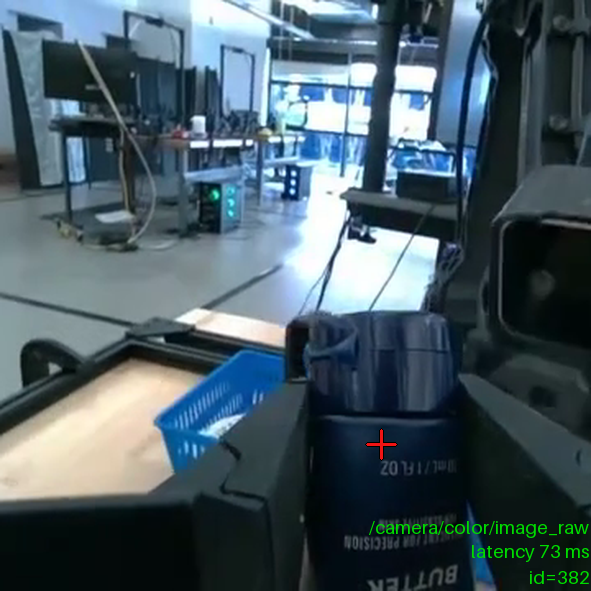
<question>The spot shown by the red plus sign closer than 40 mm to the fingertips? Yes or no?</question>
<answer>yes</answer>
